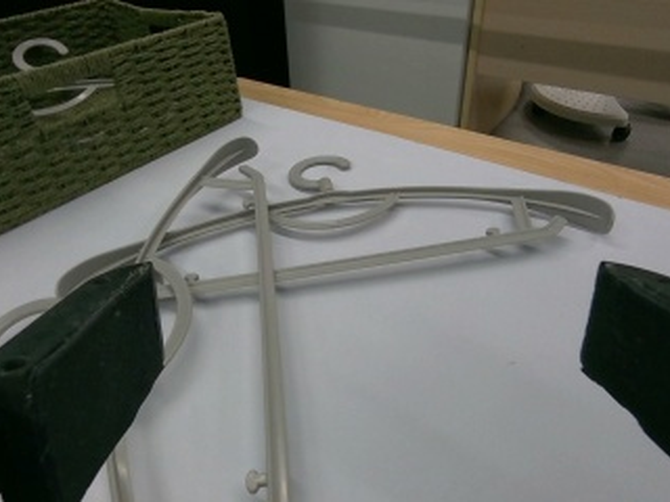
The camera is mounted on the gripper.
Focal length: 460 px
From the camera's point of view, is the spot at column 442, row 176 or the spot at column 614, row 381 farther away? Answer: The spot at column 442, row 176
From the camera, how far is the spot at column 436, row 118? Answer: Around 157.0 centimeters
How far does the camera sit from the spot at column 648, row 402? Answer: Around 7.9 centimeters
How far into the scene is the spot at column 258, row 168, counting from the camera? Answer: Around 46.8 centimeters
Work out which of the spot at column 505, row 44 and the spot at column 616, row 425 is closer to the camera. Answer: The spot at column 616, row 425
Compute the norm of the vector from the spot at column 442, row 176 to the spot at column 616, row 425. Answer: Around 26.0 centimeters
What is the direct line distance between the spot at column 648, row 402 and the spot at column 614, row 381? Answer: Around 0.8 centimeters
